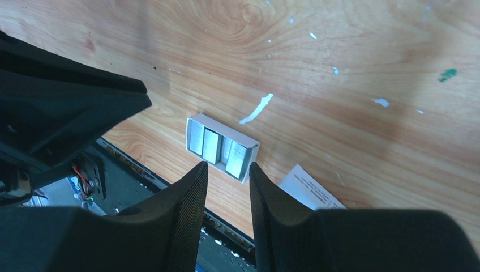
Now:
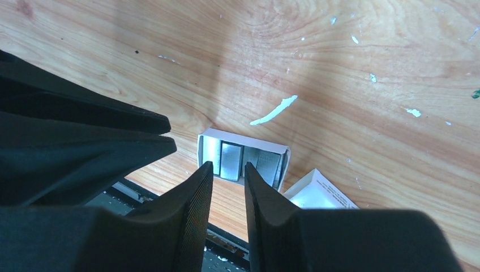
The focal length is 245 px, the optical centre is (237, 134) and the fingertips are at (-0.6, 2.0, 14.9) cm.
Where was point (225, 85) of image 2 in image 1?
[216, 89]
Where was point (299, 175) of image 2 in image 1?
[285, 171]
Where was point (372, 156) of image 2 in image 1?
[349, 151]
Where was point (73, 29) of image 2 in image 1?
[116, 55]
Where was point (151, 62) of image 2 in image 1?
[165, 75]
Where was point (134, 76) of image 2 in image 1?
[155, 88]
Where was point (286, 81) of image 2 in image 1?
[262, 81]
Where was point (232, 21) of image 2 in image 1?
[214, 33]
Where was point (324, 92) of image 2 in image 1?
[295, 88]
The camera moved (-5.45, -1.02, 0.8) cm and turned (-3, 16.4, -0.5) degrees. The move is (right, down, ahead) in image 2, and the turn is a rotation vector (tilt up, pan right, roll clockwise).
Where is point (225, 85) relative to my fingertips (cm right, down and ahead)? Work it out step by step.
In image 1: (216, 89)
Lens distortion: small
With the camera's turn undone = (216, 89) rotated by (3, -16.4, 0.5) degrees = (141, 71)
Parallax in x = 141 - 225 = -84 px
Pixels from centre = 141 - 237 = -96 px
Depth = (focal length · move right - pixels from centre · move ahead) / parallax = (245 · (-5.45) - (-96) · 0.8) / (-84) = (-1335.25 - (-76.8)) / (-84) = -1258.45 / (-84) = 15.0 cm
Right of the camera = (x - centre x) · depth / focal length = (225 - 237) · 15.0 / 245 = -0.7 cm
Down from the camera = (y - centre y) · depth / focal length = (85 - 134) · 15.0 / 245 = -3.0 cm
Offset = (right, down, depth) - fingertips = (-0.7, -3.0, 15.0) - (-0.6, 2.0, 14.9) = (-0.1, -5.0, 0.1) cm
If I closed now, would that point be between the fingertips? no
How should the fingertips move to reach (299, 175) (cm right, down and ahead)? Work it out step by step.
In image 1: (285, 171)
Lens distortion: small
With the camera's turn undone = (285, 171) rotated by (3, -16.4, 0.5) degrees = (214, 158)
Parallax in x = 214 - 299 = -85 px
Pixels from centre = 214 - 237 = -23 px
Depth = (focal length · move right - pixels from centre · move ahead) / parallax = (245 · (-5.45) - (-23) · 0.8) / (-85) = (-1335.25 - (-18.4)) / (-85) = -1316.85 / (-85) = 15.5 cm
Right of the camera = (x - centre x) · depth / focal length = (299 - 237) · 15.5 / 245 = 3.9 cm
Down from the camera = (y - centre y) · depth / focal length = (175 - 134) · 15.5 / 245 = 2.6 cm
Offset = (right, down, depth) - fingertips = (3.9, 2.6, 15.5) - (-0.6, 2.0, 14.9) = (4.5, 0.6, 0.6) cm
If I closed now, would that point be between the fingertips? maybe
